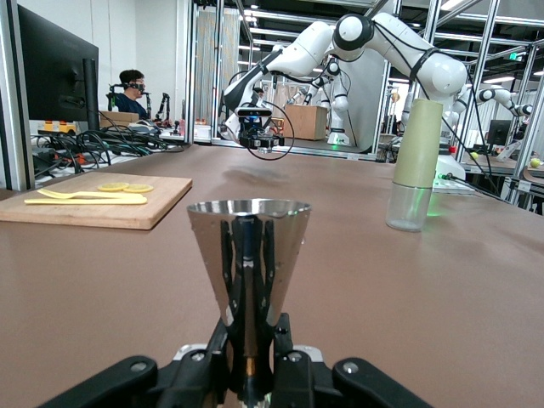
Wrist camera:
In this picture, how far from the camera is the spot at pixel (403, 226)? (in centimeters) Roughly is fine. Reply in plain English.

Relative to the camera, the spot at pixel (403, 226) sits at a depth of 61 centimeters.

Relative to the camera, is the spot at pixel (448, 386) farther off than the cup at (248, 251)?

Yep.

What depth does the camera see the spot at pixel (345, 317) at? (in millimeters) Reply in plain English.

Along the camera's viewing axis, the spot at pixel (345, 317) is 315 millimeters out.

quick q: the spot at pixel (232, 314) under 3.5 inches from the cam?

Nope.

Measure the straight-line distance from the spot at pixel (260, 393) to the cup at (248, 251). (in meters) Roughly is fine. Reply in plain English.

As the crow flies, the spot at pixel (260, 393) to the cup at (248, 251) is 0.06 meters.

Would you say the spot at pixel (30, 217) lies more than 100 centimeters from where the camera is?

Nope.

